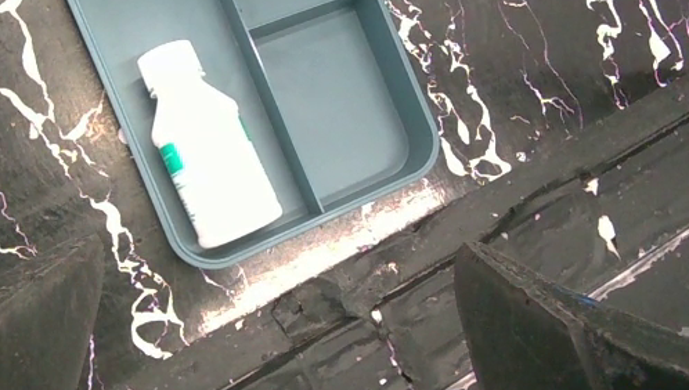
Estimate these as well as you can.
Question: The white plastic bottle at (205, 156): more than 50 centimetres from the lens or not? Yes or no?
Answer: No

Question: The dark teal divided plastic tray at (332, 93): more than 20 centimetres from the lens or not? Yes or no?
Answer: Yes

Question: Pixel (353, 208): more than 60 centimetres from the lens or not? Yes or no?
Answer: No

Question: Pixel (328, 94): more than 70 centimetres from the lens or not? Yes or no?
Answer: No

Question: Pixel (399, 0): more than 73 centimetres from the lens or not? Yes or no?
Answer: No

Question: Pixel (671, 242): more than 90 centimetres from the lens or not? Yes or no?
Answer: No

